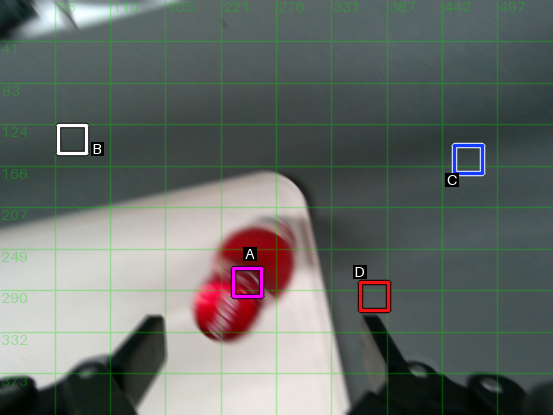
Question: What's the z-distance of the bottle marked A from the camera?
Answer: 17.8 centimeters

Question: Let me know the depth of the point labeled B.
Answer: 31.3 centimeters

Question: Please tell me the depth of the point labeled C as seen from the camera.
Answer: 29.9 centimeters

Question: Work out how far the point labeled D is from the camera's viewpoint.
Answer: 30.7 centimeters

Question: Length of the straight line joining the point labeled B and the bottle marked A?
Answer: 24.9 centimeters

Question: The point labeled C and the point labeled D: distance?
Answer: 15.1 centimeters

